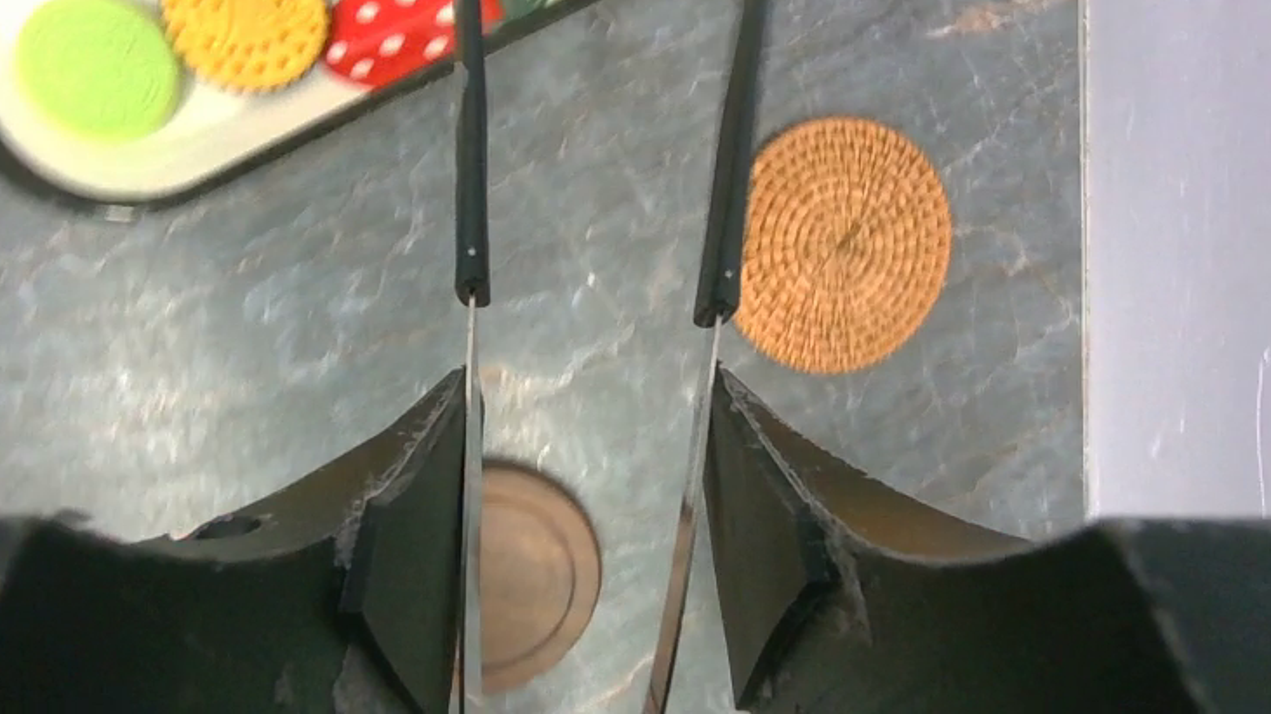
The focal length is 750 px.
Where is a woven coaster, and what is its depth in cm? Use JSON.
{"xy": [845, 254], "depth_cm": 28.8}
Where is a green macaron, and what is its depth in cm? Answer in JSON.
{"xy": [94, 54], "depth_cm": 22.4}
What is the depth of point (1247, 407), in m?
0.299
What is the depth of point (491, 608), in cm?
27.8
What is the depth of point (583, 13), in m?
0.263
